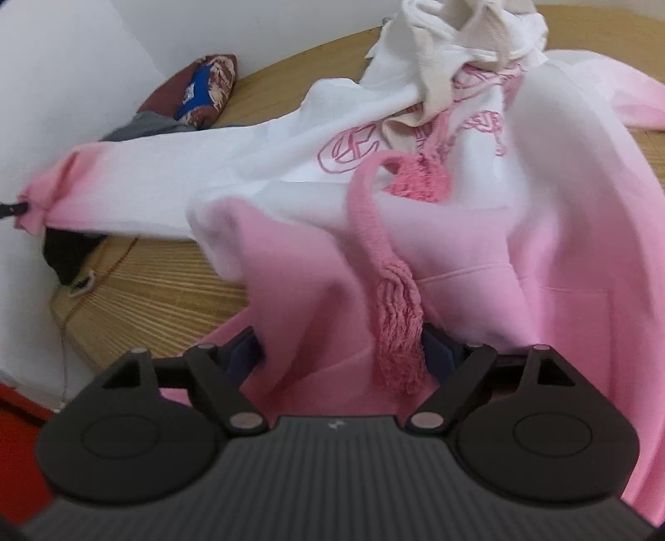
* **the spot at pixel (562,501) camera depth:** 3.3cm
* **the spot at pixel (379,510) depth (from camera):** 3.8cm
* **depth order the spot at pixel (175,512) vs the spot at pixel (146,373) - farther:** the spot at pixel (146,373)
* **the spot at pixel (222,454) z distance from camera:** 4.8cm
* **camera-to-spot at pixel (570,443) distance:** 4.4cm
* **the spot at pixel (577,424) camera depth:** 4.8cm
